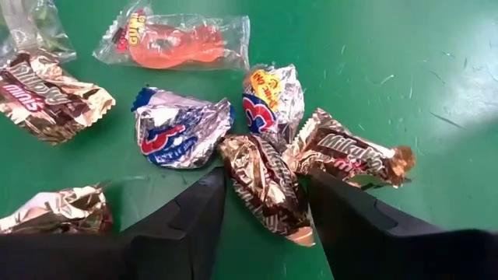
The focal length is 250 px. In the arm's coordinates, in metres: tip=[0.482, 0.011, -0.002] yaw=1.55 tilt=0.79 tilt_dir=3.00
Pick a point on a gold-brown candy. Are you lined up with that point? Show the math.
Gold-brown candy: pixel (263, 180)
Going straight down, the gripper lands at: (272, 182)
Error right in the image ≈ -0.007 m
Error up in the image ≈ -0.004 m
Image right, in the arm's axes = (cos(yaw), sin(yaw)) = (cos(1.55), sin(1.55)) = (0.021, 1.000)
Image up, in the arm's axes = (-sin(yaw), cos(yaw)) = (-1.000, 0.021)
Move = error right × image right + error up × image up = -0.007 × (0.021, 1.000) + (-0.004) × (-1.000, 0.021) = (0.004, -0.007) m
Goal = tip + move = (0.482, 0.011) + (0.004, -0.007) = (0.486, 0.004) m
Length of the move = √(0.004² + (-0.007)²) = 0.008 m
Lined up (within 0.02 m)? 0.008 < 0.02, so yes
